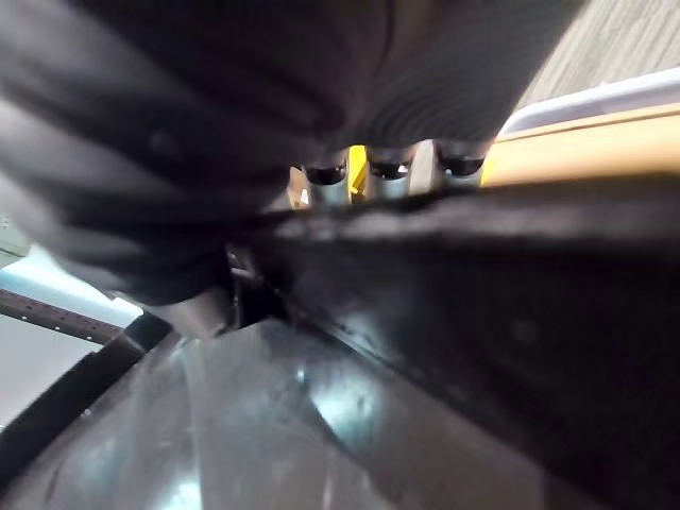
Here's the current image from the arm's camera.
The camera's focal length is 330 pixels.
Input: Distance of pixel (20,477) relative to pixel (353,351)? [mm] No need to be exact. Just the number.
Output: 129
Input: What's the range from the camera to pixel (353,351)? [mm] No need to be exact. Just the number.
Output: 93
Input: Find which of pixel (20,477) and pixel (57,237) lies farther from the camera.
Output: pixel (20,477)
Input: Please identify which of pixel (530,436) and pixel (235,424) is nearest the camera.
Output: pixel (530,436)
